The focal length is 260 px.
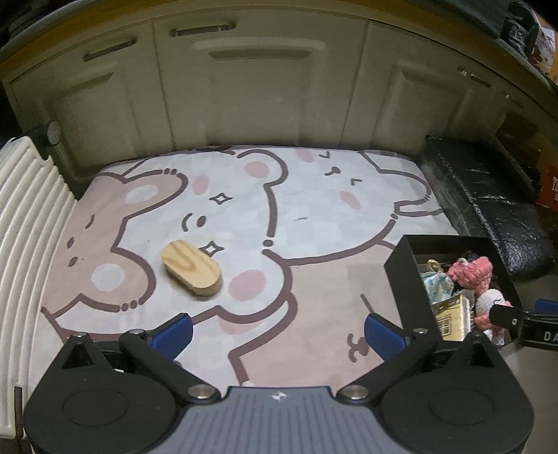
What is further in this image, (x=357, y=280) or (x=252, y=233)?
(x=252, y=233)

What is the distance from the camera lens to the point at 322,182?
449mm

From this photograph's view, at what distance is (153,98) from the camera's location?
37.2 cm

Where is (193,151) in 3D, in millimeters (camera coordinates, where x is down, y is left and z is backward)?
(-209, 172, -474)

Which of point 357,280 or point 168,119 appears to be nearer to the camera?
point 357,280

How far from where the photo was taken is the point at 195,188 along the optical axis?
0.423 m

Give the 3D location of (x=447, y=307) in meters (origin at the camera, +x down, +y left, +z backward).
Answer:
(0.060, -0.198, -0.255)

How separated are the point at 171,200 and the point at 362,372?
0.383 m

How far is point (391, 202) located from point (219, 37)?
0.415m

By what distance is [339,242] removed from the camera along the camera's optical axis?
1.236 ft

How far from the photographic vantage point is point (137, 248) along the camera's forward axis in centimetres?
35.1

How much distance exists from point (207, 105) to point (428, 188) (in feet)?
1.563

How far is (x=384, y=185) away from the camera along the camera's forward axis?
46.1 cm

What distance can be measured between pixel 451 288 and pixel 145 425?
1.229ft

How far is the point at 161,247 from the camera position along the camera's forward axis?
35.3 cm

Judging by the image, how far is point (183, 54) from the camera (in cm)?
31.3

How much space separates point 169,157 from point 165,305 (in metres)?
0.308

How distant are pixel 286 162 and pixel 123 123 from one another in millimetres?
338

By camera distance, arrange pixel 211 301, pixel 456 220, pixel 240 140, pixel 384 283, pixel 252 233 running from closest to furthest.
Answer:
pixel 211 301
pixel 384 283
pixel 252 233
pixel 456 220
pixel 240 140

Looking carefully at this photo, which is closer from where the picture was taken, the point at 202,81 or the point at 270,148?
the point at 202,81

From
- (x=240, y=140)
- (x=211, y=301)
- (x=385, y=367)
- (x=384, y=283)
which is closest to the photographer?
(x=385, y=367)

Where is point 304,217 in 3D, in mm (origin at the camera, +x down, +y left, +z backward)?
(-59, -39, -397)

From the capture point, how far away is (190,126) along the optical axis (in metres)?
0.442
